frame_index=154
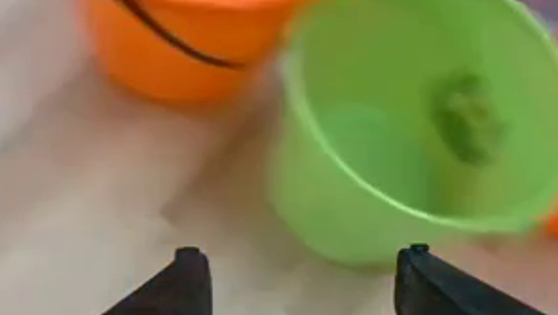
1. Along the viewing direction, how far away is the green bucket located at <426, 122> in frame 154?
That's 39.3 cm.
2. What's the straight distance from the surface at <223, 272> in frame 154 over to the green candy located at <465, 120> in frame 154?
~16.9 cm
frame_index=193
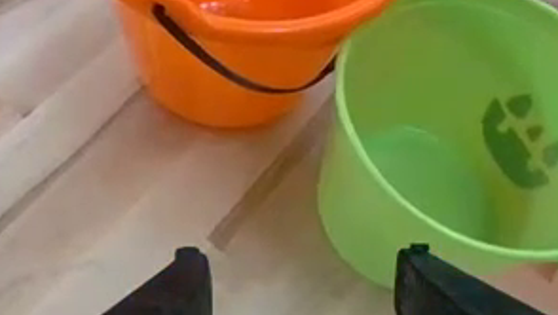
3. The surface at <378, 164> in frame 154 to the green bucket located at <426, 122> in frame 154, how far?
They're about 4.0 cm apart.
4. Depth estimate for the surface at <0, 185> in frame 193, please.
34.1 cm, roughly.
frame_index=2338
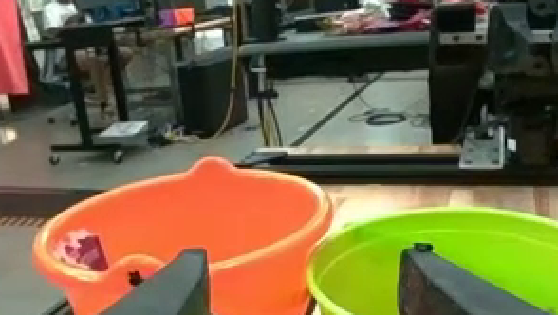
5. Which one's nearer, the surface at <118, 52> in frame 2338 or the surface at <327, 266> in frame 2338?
The closer one is the surface at <327, 266> in frame 2338.
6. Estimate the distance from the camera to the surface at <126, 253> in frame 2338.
Roughly 40.7 cm from the viewpoint.
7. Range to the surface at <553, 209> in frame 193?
The depth is 32.8 cm.
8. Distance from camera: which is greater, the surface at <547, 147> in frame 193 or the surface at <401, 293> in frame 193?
The surface at <547, 147> in frame 193, by depth.
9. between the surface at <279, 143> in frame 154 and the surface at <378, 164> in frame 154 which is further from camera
The surface at <378, 164> in frame 154 is deeper.
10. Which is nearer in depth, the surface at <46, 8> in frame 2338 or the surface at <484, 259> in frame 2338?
The surface at <484, 259> in frame 2338 is nearer the lens.
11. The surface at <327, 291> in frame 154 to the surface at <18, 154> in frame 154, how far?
That's roughly 19.2 cm.
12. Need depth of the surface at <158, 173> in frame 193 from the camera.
Around 36.2 cm.
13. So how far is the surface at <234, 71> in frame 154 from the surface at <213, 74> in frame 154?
That's roughly 1.3 cm.
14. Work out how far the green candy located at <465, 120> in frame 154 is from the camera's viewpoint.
Estimated at 37.2 cm.
